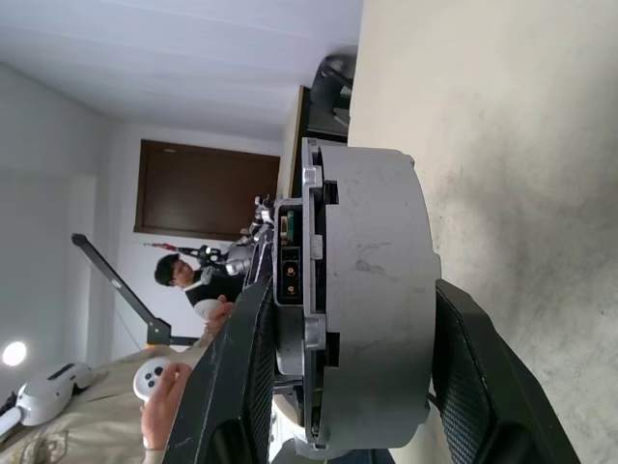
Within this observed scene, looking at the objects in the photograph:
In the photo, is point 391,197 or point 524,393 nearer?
point 524,393

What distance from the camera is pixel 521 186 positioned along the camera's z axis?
17.9 cm

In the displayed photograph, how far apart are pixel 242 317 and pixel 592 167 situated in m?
0.15

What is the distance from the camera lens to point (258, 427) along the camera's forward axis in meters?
0.07

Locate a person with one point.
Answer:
(194, 280)

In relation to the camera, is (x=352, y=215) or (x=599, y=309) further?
(x=599, y=309)

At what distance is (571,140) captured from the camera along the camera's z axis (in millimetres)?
154

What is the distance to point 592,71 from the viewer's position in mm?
147

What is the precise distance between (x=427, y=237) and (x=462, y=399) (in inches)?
1.28

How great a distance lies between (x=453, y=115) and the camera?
0.24 metres

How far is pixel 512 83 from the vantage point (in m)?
0.19

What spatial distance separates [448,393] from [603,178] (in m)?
0.12

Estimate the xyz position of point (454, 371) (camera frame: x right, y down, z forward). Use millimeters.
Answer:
(30, 27, 74)

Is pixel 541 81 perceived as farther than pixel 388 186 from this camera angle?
Yes

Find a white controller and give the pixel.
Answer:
(144,381)

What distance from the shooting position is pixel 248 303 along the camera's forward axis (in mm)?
83

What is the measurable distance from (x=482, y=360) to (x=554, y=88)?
150mm

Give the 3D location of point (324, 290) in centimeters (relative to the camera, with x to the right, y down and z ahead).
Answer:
(0.4, 1.2, 8.0)

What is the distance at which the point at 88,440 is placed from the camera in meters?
0.82
